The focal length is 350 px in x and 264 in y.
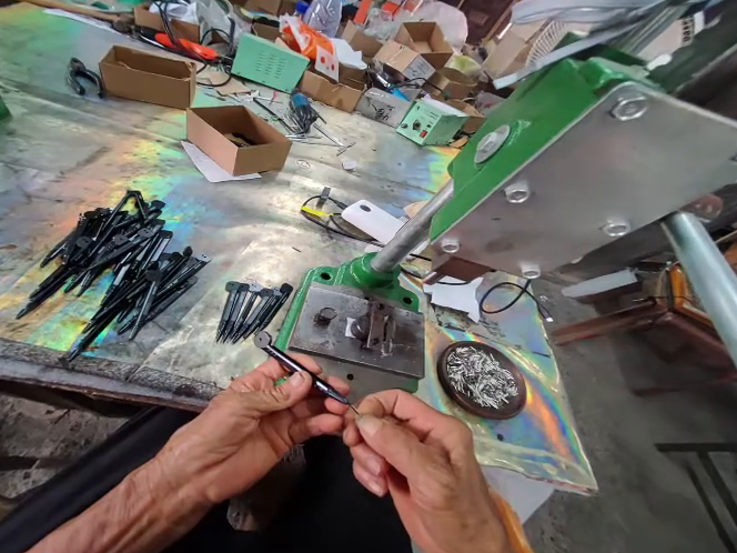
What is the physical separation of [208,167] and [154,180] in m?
0.090

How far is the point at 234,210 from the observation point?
506 millimetres

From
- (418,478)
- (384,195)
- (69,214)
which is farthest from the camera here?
(384,195)

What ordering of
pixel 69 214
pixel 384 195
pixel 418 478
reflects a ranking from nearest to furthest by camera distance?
pixel 418 478 < pixel 69 214 < pixel 384 195

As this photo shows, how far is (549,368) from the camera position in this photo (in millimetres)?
553

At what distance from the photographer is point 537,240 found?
0.693 ft

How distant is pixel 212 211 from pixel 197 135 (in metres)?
0.198

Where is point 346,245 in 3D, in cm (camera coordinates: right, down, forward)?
(-3.6, -6.7, 54.2)

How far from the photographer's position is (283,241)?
502 millimetres

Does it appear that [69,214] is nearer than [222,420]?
No

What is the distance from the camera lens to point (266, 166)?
22.65 inches

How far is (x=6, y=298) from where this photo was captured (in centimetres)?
30.5

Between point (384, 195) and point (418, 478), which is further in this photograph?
point (384, 195)

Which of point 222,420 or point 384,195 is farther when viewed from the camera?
point 384,195

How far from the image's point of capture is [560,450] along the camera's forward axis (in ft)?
1.532

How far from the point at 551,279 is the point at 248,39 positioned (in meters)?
1.718

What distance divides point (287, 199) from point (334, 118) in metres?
0.426

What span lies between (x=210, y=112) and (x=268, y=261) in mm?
416

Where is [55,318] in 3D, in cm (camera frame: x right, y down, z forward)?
(-31.2, 5.7, 31.3)

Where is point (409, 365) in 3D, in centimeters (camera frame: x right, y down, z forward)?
(4.1, 12.4, 39.3)

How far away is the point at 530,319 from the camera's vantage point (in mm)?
623

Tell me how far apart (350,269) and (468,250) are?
0.267 m

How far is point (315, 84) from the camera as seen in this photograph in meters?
0.803
